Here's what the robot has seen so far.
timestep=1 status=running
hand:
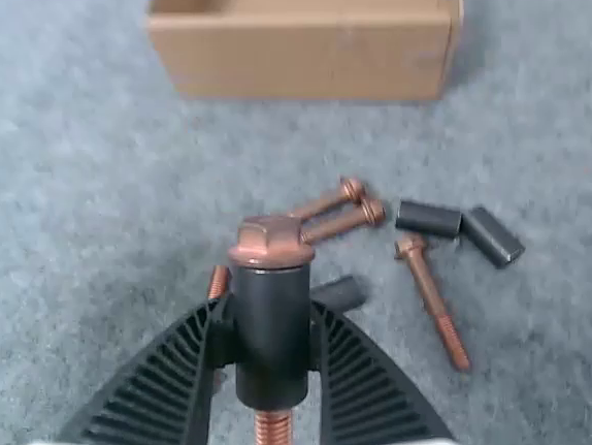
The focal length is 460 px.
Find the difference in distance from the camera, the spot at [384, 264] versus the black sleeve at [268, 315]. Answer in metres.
0.152 meters.
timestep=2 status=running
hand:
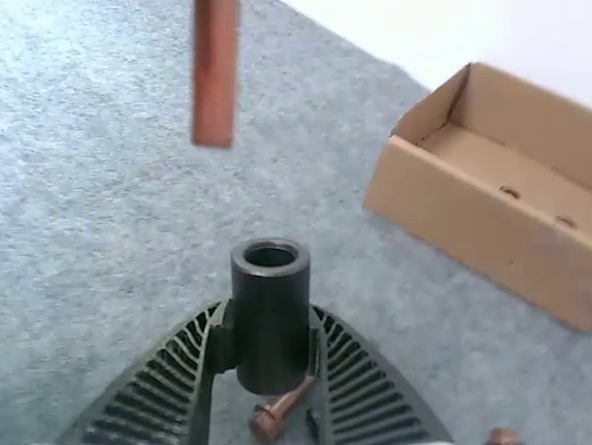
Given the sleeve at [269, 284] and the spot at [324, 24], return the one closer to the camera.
That would be the sleeve at [269, 284].
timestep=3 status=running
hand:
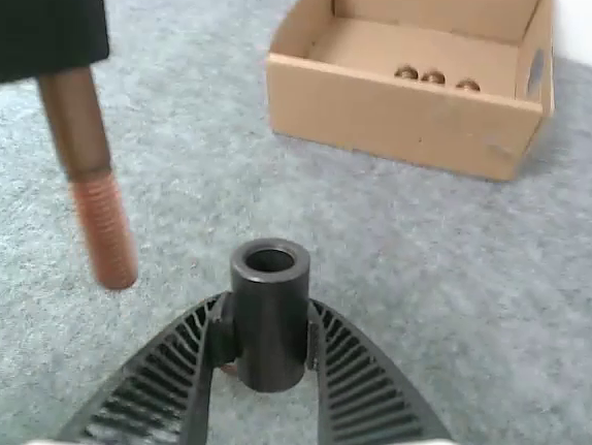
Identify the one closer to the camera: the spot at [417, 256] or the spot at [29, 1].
The spot at [29, 1] is closer.
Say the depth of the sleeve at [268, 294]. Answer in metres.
Estimated at 0.110 meters.
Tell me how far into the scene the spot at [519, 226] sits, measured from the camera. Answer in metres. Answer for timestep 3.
I'd estimate 0.320 meters.
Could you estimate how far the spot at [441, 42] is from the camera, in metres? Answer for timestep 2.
That's 0.516 meters.
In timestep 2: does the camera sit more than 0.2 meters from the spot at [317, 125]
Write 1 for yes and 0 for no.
1
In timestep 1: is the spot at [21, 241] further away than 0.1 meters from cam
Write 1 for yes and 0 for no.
1
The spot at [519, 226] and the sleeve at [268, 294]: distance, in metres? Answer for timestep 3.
Estimated: 0.265 meters.
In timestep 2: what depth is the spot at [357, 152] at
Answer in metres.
Its depth is about 0.430 meters.
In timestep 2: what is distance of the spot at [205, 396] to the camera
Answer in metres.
0.100 meters or so.
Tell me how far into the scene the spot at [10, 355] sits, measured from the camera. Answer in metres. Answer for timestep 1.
0.272 meters from the camera.
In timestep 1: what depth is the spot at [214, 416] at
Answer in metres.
Its depth is about 0.242 meters.
